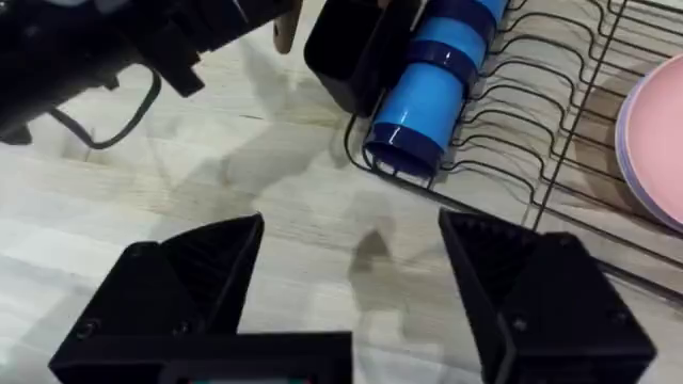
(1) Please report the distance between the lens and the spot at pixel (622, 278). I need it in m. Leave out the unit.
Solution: 0.374
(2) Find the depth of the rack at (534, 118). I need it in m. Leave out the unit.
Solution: 0.413
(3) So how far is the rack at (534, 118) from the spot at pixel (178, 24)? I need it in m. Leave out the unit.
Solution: 0.361
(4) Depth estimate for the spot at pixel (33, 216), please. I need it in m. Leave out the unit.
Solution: 0.508
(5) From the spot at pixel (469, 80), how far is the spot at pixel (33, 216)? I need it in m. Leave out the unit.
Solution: 0.558
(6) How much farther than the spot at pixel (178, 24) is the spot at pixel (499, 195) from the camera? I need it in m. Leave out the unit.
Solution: 0.227
